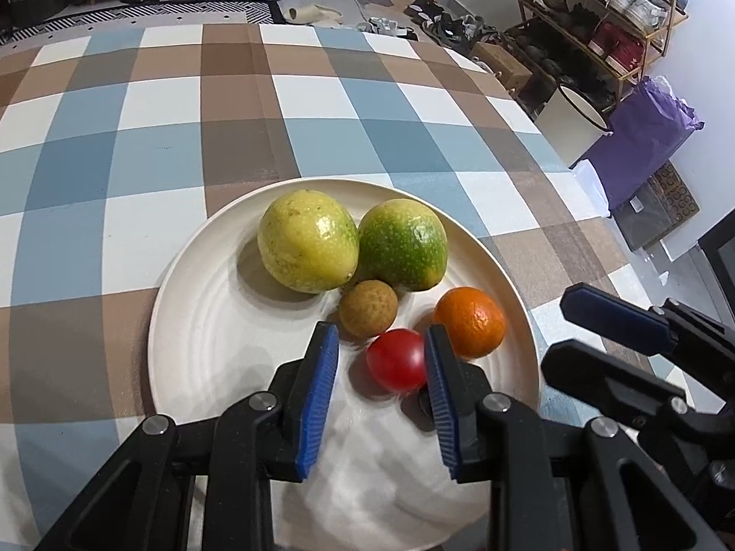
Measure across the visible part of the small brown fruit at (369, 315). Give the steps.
Physical span ≈ 3.0 cm
Opposite edges: (358, 283), (377, 334)
Span in the image = √((377 - 358)² + (334 - 283)²) = 54 px
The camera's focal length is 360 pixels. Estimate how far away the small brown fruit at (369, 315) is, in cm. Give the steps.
Distance from the camera = focal length · physical span / span in the image = 360 · 3.0 / 54 = 20.0 cm
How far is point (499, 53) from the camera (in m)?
1.602
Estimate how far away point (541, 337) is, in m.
0.264
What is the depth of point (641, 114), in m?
1.124
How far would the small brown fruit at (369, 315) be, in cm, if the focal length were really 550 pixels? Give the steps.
Distance from the camera = focal length · physical span / span in the image = 550 · 3.0 / 54 = 30.6 cm
